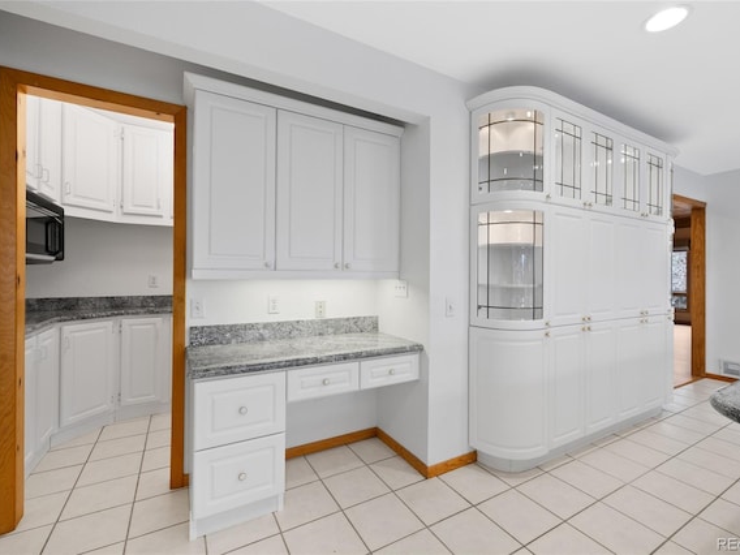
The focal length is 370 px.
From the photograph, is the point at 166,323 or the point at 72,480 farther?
the point at 166,323

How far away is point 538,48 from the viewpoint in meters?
2.06

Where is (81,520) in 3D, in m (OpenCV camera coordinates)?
(-1.47, 1.24, 1.93)

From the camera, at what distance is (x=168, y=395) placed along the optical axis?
3.40 metres

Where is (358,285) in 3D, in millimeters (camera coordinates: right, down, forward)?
(-79, 65, 2802)

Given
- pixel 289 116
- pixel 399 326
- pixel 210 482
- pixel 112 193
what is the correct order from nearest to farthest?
pixel 210 482, pixel 289 116, pixel 399 326, pixel 112 193

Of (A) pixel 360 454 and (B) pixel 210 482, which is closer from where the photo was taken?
(B) pixel 210 482

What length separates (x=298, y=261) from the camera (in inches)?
87.3

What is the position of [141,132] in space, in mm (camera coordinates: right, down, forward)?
(-1975, -1260, 3266)

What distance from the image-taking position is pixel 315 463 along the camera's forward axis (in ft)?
8.25

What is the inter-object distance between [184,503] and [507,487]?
186 cm

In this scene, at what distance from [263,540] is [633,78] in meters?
3.45

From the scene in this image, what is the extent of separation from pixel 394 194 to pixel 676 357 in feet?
20.0

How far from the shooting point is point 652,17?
1776 millimetres

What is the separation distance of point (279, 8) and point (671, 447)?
12.6 feet

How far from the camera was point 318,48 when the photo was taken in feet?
6.37

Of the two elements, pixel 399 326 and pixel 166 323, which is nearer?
pixel 399 326

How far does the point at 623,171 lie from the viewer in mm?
2799

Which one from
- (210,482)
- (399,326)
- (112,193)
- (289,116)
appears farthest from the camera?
(112,193)

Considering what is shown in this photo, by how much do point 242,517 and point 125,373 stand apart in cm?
194

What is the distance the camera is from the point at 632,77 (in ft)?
7.62

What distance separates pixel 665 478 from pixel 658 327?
4.40 feet

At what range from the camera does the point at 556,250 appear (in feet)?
7.87
